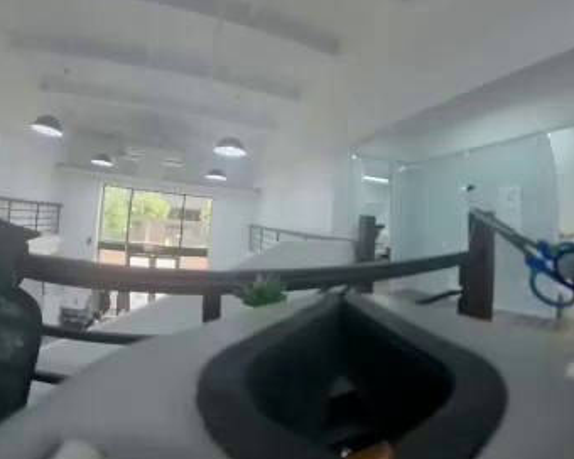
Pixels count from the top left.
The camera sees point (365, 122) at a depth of 256.6 centimetres.
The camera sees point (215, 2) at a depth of 237.2 centimetres.
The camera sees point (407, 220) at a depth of 440.2 centimetres.
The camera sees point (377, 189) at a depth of 433.8 centimetres.
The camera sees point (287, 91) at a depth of 410.1 centimetres.
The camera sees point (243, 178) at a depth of 607.2 centimetres.
